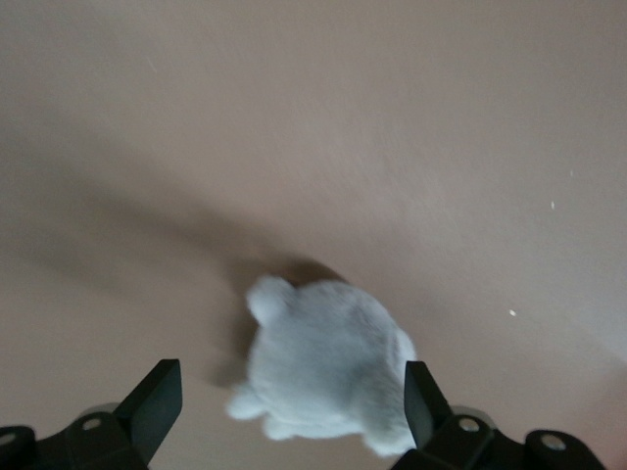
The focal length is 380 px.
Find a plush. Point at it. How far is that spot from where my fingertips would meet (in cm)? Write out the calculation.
Where the fingertips would meet: at (292, 382), depth ≈ 16.4 cm
Plush: at (329, 368), depth ≈ 19.3 cm
Forward = object depth − fingertip depth = 19.3 − 16.4 = 2.9 cm
Right of the fingertips ≈ 1.7 cm
Down from the fingertips ≈ 0.4 cm
Total distance = √(forward² + right² + down²) = √(2.9² + 1.7² + 0.4²) = 3.4 cm
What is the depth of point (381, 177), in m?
0.23
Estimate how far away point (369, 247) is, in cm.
23.8
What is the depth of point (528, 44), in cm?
22.1
